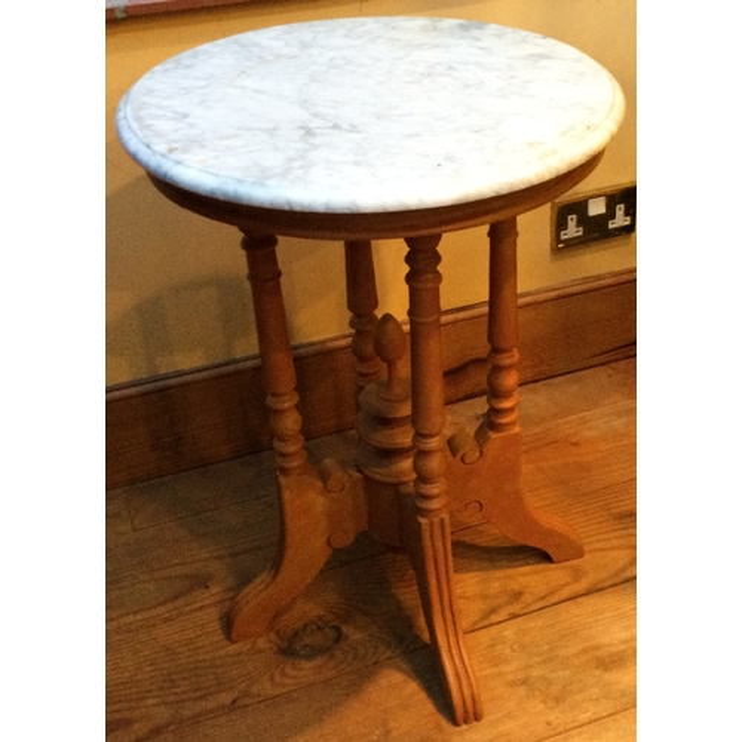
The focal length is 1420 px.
- nearer to lens (the wooden table base at (x=398, y=450) / the white marble tabletop at (x=370, y=116)): the white marble tabletop
- true distance the wooden table base at (x=398, y=450) to the turned wooden leg at (x=432, y=486): 0.11 metres
- depth margin the surface at (x=156, y=350) over the surface at (x=195, y=177): 0.64 metres
- camera-to-turned wooden leg at (x=432, y=486) distance: 1.62 metres
- depth reading for the surface at (x=192, y=88): 1.51 metres
- the surface at (x=217, y=442) range from camera: 2.08 metres
